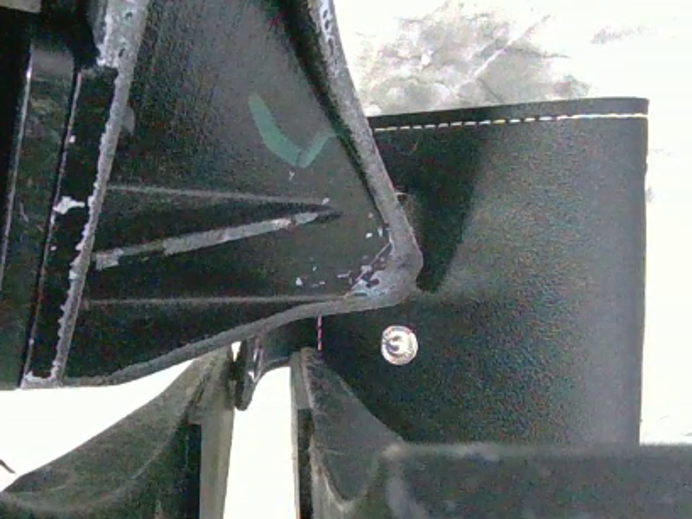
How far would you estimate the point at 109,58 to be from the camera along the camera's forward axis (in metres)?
0.066

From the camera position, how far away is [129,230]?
0.089 metres

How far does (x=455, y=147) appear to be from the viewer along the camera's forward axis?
0.146 meters

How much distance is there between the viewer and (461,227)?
0.484 ft

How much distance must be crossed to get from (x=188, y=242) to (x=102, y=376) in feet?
0.076

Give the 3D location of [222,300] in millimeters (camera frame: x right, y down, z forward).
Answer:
(-21, 7, 113)

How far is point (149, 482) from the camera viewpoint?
0.073m

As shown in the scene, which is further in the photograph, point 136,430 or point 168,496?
point 136,430

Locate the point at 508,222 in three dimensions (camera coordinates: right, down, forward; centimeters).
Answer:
(3.4, -0.8, 14.4)

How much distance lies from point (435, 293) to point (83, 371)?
3.25 inches

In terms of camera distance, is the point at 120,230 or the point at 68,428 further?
the point at 68,428

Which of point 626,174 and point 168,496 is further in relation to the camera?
point 626,174

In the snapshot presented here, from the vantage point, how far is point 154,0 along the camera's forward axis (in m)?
0.074

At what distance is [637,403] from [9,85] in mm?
134

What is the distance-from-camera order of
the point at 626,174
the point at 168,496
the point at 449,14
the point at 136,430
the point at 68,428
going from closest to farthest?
the point at 168,496, the point at 136,430, the point at 626,174, the point at 449,14, the point at 68,428

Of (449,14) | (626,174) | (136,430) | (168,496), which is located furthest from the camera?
(449,14)

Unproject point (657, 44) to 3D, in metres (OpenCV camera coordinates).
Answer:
(0.066, -0.046, 0.148)

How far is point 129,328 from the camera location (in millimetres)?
100

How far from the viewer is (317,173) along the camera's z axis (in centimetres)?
10.8

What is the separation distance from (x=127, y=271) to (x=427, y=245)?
7.4 cm

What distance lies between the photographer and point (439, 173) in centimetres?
14.8

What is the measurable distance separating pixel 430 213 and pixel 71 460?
3.70 inches
